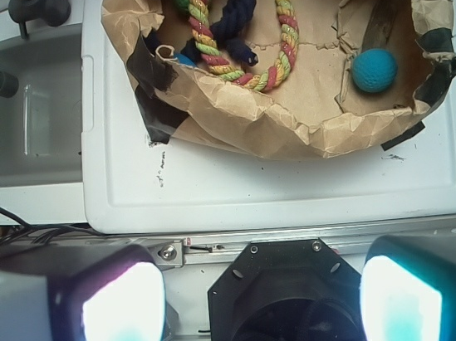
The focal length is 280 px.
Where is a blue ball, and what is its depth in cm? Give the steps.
Position in the image: (374, 69)
Edges: (351, 70), (396, 70)
Size in pixels = 396 - 351 = 45 px
True size: about 4.1 cm
Distance = focal length * true size / size in pixels = 280 * 4.1 / 45 = 25.5 cm
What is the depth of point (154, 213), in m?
0.284
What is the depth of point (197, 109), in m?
0.179
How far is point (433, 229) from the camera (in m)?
0.282
